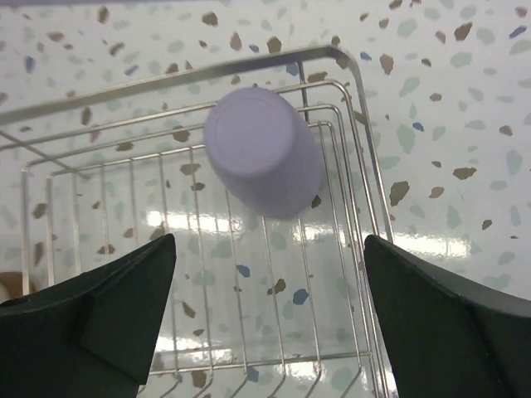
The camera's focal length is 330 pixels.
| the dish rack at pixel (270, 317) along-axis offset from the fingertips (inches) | 1 |
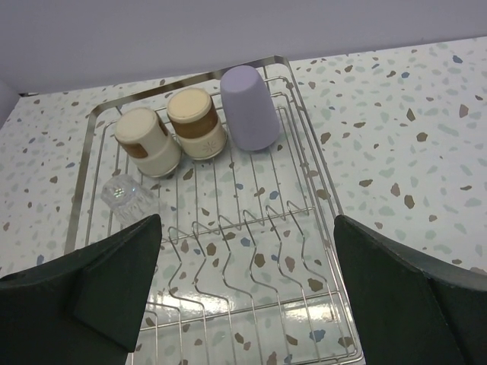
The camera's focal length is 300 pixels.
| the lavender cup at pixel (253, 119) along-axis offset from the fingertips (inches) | 10 |
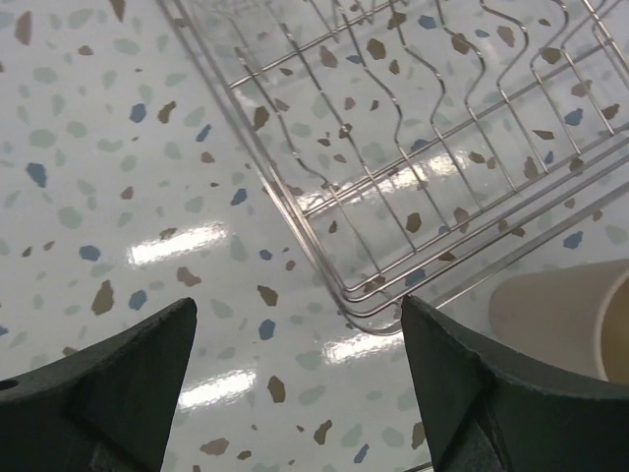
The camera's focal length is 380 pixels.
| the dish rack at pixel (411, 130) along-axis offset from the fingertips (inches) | 7 |
